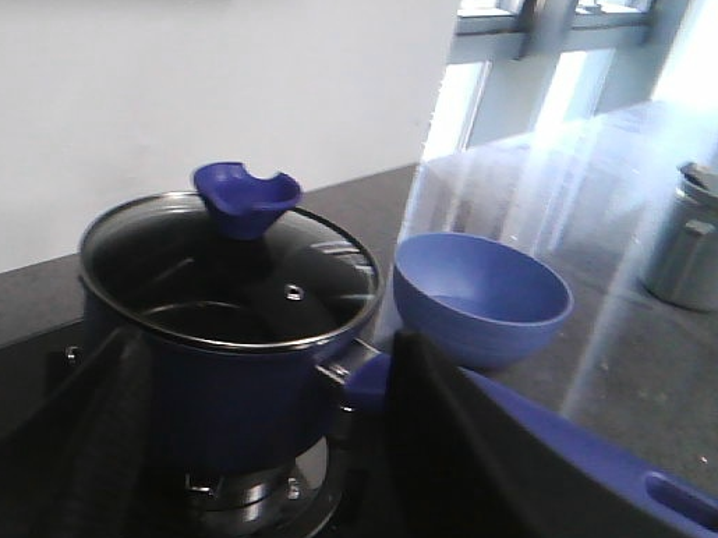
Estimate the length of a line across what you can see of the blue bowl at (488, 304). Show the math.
Physical size ≈ 14.7 cm
Edge pixels: (395, 261), (551, 339)
Apparent size = √((551 - 395)² + (339 - 261)²) = 174 px
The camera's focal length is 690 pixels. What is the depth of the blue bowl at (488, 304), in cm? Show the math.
Distance = focal length × physical size / apparent size = 690 × 14.7 / 174 = 58.3 cm
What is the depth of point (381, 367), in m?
0.329
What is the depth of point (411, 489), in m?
0.100
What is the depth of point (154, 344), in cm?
31.9
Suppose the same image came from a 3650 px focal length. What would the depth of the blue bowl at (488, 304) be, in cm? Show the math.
Distance = focal length × physical size / apparent size = 3650 × 14.7 / 174 = 308.4 cm
